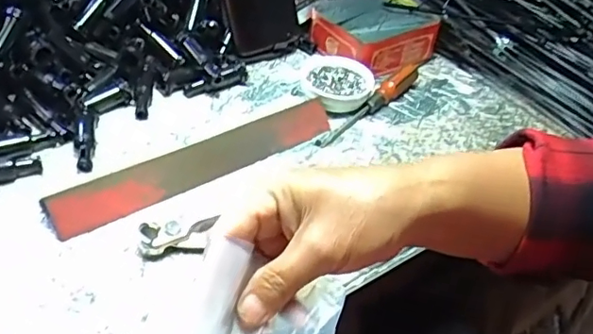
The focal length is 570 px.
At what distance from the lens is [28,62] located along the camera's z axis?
521 mm

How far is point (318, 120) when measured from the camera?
55.0 centimetres

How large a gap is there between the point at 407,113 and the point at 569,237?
0.872ft

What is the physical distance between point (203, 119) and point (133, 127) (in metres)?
0.066

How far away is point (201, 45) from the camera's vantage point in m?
0.583

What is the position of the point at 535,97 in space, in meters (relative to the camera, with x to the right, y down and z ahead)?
(0.259, -0.075, 0.613)

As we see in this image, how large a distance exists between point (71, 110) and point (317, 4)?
296mm

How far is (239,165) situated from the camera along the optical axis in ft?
1.661

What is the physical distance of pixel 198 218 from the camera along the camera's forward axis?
1.458 ft

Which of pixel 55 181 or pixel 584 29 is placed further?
pixel 584 29

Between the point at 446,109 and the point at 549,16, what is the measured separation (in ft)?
0.550

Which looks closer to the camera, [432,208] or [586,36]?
[432,208]

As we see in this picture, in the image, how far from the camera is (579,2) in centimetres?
63.1

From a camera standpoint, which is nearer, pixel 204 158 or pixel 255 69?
pixel 204 158

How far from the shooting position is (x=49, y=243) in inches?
16.68

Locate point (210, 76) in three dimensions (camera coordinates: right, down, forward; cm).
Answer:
(-8.7, -9.1, 56.9)

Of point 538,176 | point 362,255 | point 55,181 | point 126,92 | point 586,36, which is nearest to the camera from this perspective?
point 362,255

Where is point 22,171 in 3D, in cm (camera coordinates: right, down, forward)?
(-22.6, 0.3, 46.6)

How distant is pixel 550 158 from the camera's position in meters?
0.344

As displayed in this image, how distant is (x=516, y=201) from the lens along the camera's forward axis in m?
0.329

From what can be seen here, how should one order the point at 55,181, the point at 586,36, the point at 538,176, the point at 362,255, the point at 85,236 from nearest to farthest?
the point at 362,255 → the point at 538,176 → the point at 85,236 → the point at 55,181 → the point at 586,36

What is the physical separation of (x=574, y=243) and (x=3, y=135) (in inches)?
18.04
